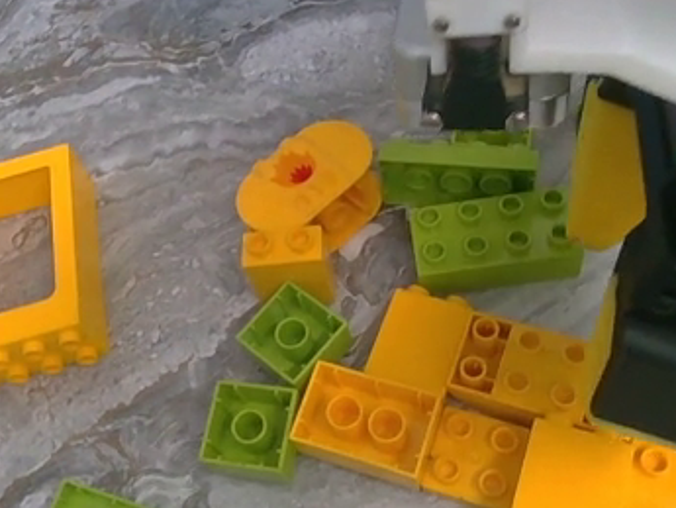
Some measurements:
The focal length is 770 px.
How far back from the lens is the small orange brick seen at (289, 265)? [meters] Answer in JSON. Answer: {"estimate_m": 0.297}
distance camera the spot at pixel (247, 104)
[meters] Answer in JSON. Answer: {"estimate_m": 0.387}
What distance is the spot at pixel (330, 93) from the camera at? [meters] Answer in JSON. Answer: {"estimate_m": 0.383}
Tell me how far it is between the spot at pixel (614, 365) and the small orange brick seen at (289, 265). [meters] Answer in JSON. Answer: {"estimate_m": 0.143}
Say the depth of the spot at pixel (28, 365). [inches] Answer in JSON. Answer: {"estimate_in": 12.5}
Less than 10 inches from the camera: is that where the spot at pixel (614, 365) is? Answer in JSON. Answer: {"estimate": true}
